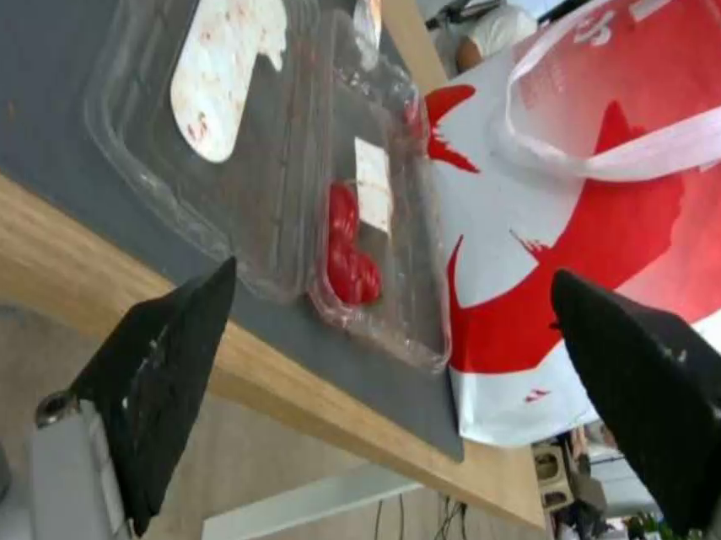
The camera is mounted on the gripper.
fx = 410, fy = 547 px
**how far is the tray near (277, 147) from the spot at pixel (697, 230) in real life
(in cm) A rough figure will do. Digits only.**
29

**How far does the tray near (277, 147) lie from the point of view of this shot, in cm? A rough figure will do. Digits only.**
24

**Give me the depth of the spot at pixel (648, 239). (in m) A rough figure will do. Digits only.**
0.30

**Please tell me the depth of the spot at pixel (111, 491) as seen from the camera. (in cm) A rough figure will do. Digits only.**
7

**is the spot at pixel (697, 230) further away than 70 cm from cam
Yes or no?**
No

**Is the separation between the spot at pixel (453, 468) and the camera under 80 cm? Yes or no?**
Yes

